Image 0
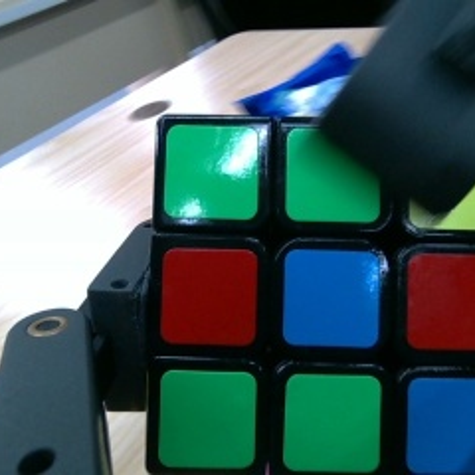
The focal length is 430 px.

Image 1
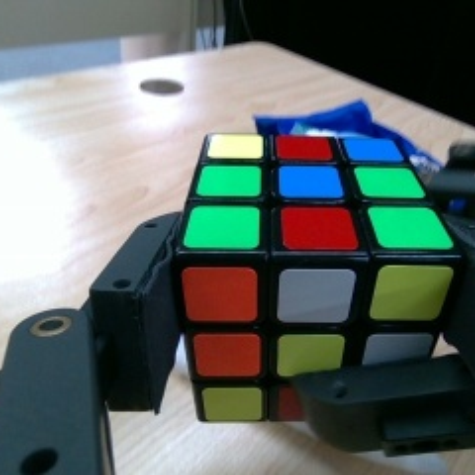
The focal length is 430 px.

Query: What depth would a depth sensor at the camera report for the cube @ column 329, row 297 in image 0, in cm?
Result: 7 centimeters from the camera.
